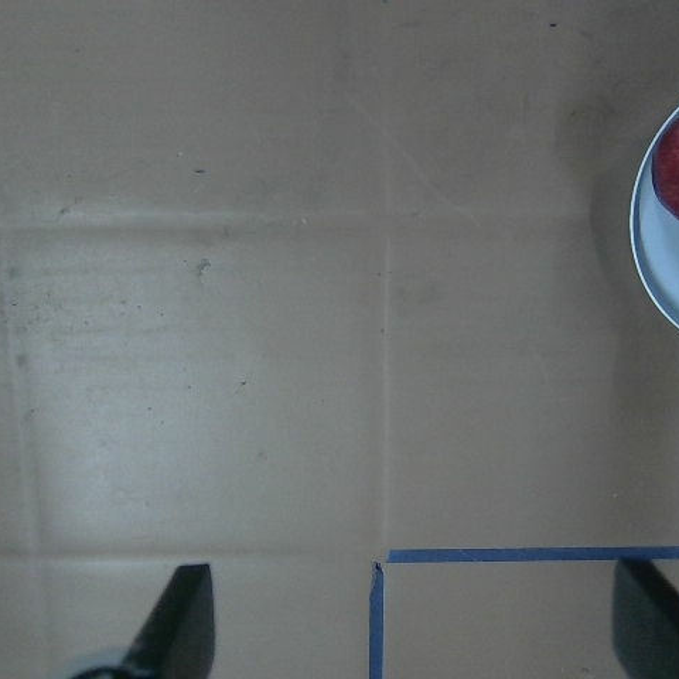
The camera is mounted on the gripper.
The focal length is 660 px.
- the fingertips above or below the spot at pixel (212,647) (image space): Above
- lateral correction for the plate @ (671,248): Right
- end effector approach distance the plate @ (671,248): 281 mm
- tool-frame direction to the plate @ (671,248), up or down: Up
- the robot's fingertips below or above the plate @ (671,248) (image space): Below
